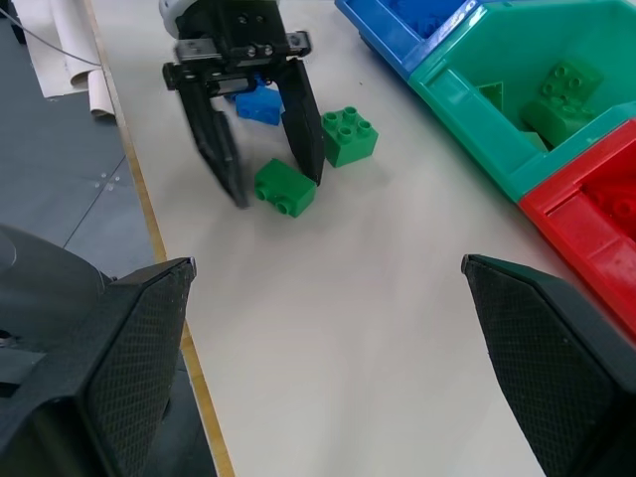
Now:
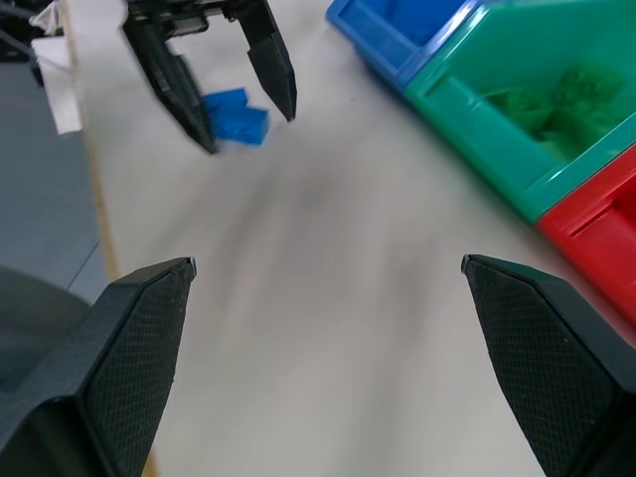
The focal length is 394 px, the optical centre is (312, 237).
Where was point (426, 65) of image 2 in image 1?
[429, 57]
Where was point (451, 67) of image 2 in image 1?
[451, 60]
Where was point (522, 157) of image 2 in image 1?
[509, 145]
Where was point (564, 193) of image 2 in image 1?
[543, 177]
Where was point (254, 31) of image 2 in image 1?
moved
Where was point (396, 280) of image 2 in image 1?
[396, 248]
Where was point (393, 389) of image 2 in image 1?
[393, 335]
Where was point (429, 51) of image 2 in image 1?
[432, 44]
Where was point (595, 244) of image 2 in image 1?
[565, 222]
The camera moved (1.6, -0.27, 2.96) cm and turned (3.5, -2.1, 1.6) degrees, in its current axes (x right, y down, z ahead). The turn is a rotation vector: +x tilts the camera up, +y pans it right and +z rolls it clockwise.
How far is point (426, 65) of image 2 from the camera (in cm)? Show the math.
Same point in image 1: (429, 57)
Lens distortion: small
With the camera's turn undone = (429, 57) rotated by (-3.5, 2.1, -1.6) degrees = (437, 80)
Shift in y = 80 - 65 = 15 px
Pixels from centre = 80 - 237 = -157 px
Depth = (focal length * move down - pixels from centre * move ahead) / shift = (394 * (-0.27) - (-157) * 2.96) / 15 = (-106.38 - (-464.72)) / 15 = 358.34 / 15 = 23.9 cm
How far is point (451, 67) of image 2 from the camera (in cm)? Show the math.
Same point in image 1: (451, 60)
Lens distortion: small
With the camera's turn undone = (451, 60) rotated by (-3.5, 2.1, -1.6) degrees = (459, 82)
Shift in y = 82 - 67 = 15 px
Pixels from centre = 82 - 237 = -155 px
Depth = (focal length * move down - pixels from centre * move ahead) / shift = (394 * (-0.27) - (-155) * 2.96) / 15 = (-106.38 - (-458.8)) / 15 = 352.42 / 15 = 23.5 cm
